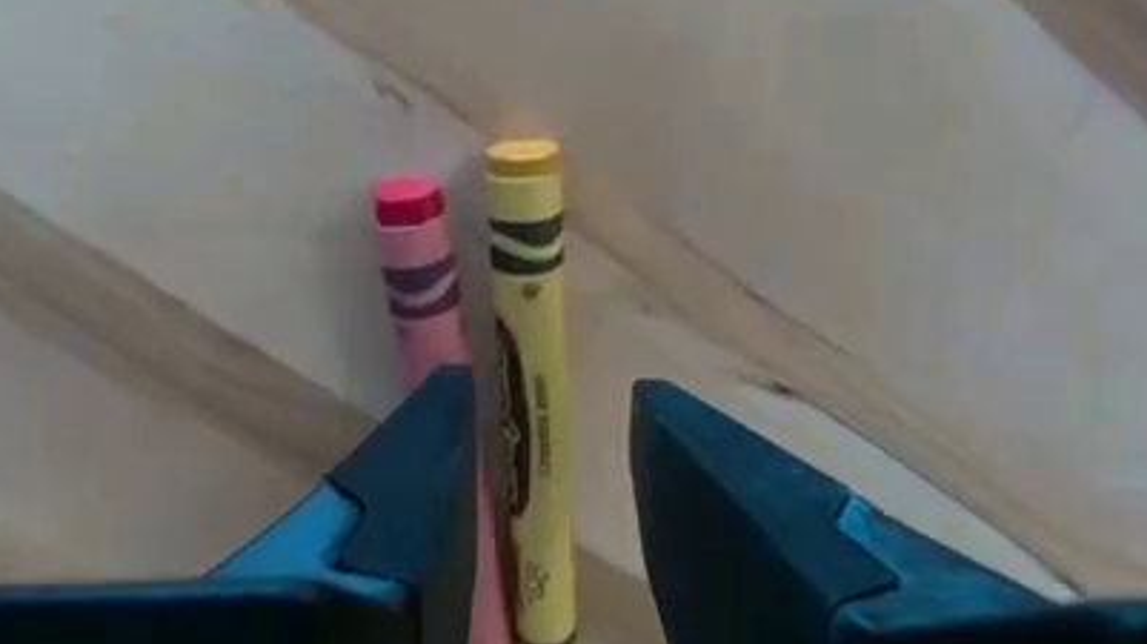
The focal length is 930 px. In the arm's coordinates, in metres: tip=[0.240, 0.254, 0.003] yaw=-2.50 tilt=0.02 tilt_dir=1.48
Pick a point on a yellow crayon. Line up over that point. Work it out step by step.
Yellow crayon: at (519, 161)
Going straight down, the gripper lands at: (576, 394)
Gap right in the image ~ -0.008 m
Gap up in the image ~ 0.028 m
Image right, in the arm's axes = (cos(yaw), sin(yaw)) = (cos(-2.50), sin(-2.50)) = (-0.801, -0.598)
Image up, in the arm's axes = (-sin(yaw), cos(yaw)) = (0.598, -0.801)
Move = gap right * image right + gap up * image up = -0.008 * (-0.801, -0.598) + 0.028 * (0.598, -0.801) = (0.023, -0.018) m
New position = tip + move = (0.240, 0.254) + (0.023, -0.018) = (0.263, 0.236) m
Length of the move = sqrt(0.023**2 + (-0.018)**2) = 0.029 m
Lined up already (within 0.02 m)? 0.029 >= 0.02, so no
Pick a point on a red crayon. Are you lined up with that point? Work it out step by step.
Red crayon: at (410, 198)
Going straight down, the gripper lands at: (576, 394)
Gap right in the image ~ -0.019 m
Gap up in the image ~ 0.024 m
Image right, in the arm's axes = (cos(yaw), sin(yaw)) = (cos(-2.50), sin(-2.50)) = (-0.801, -0.598)
Image up, in the arm's axes = (-sin(yaw), cos(yaw)) = (0.598, -0.801)
Move = gap right * image right + gap up * image up = -0.019 * (-0.801, -0.598) + 0.024 * (0.598, -0.801) = (0.030, -0.008) m
New position = tip + move = (0.240, 0.254) + (0.030, -0.008) = (0.270, 0.246) m
Length of the move = sqrt(0.030**2 + (-0.008)**2) = 0.031 m
Lined up (within 0.02 m)? 0.031 >= 0.02, so no
